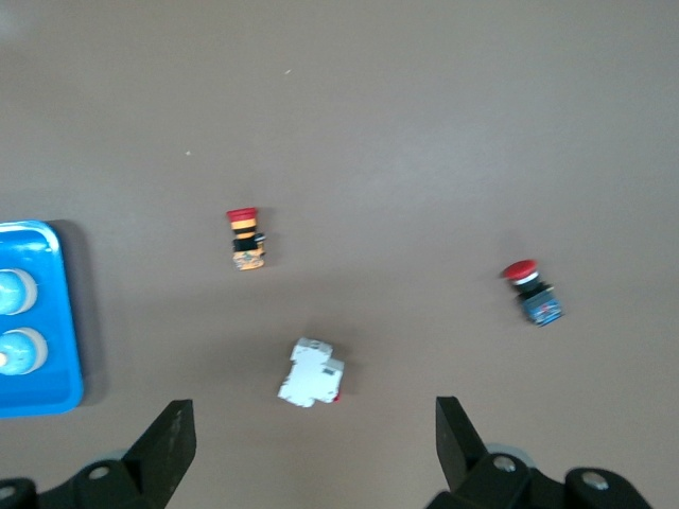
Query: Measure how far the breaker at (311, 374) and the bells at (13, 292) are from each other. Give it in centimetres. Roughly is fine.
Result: 41
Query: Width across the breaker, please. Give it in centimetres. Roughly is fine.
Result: 7
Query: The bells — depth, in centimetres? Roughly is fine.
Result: 54
